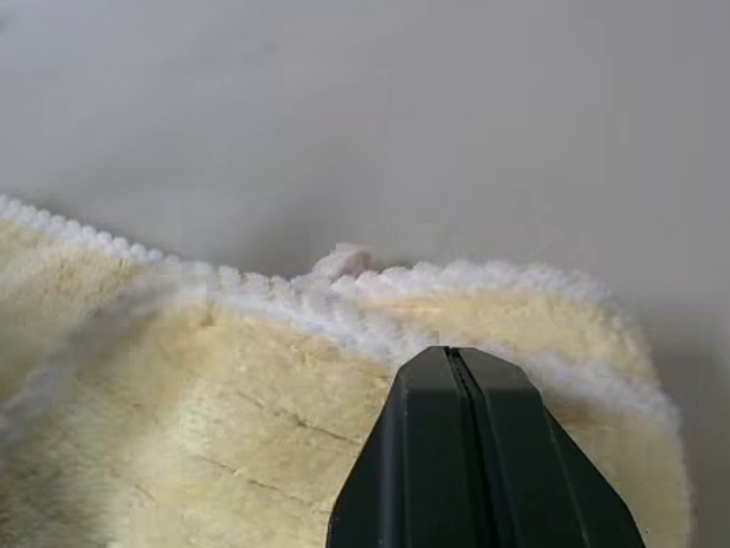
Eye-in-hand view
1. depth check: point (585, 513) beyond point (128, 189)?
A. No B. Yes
A.
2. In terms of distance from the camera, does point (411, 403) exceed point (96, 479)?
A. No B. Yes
A.
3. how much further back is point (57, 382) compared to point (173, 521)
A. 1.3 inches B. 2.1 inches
A.
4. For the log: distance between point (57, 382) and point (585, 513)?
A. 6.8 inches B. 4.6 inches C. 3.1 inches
B.
